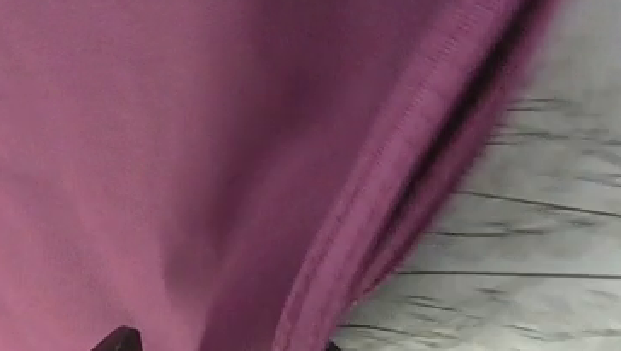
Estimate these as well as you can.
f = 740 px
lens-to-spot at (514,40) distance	10.9 centimeters
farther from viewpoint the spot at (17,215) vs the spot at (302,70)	The spot at (17,215)
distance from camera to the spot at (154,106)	14.0 centimeters
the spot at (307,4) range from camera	12.0 centimeters
